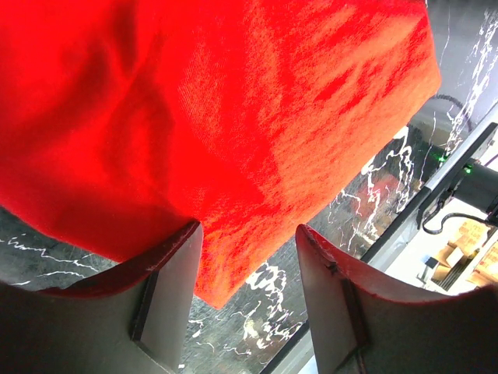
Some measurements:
(1) How far forward is the red cloth at x=154, y=114, measured from the fingertips along where the gripper points?
Solution: Around 6 mm to go.
(2) How far left/right must the TCP travel to sit in line with the red cloth at x=154, y=114?
Solution: It's 31 mm left.
